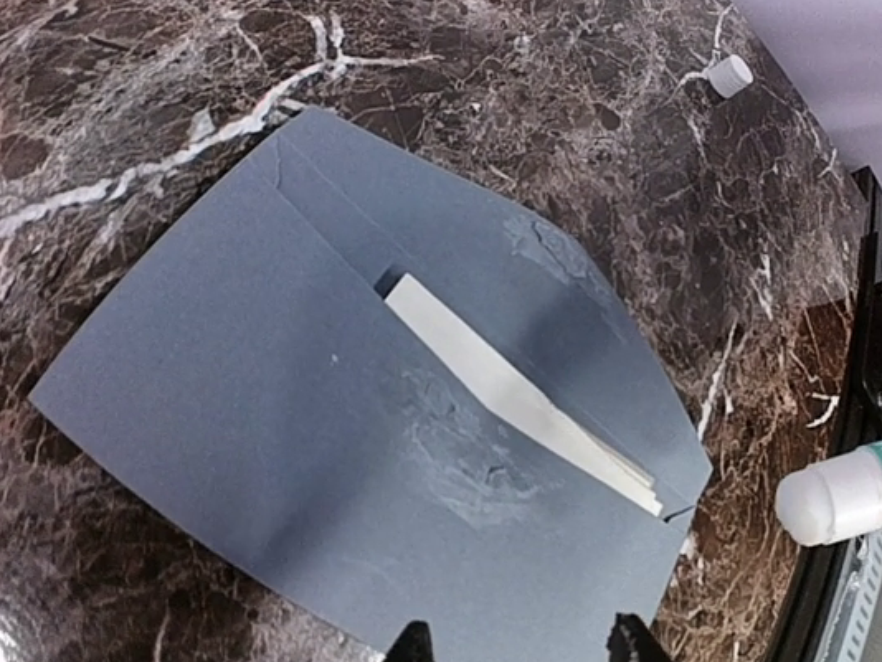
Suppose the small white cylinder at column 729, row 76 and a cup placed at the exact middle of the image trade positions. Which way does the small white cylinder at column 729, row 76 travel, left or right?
left
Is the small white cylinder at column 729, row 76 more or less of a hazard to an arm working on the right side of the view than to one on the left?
more
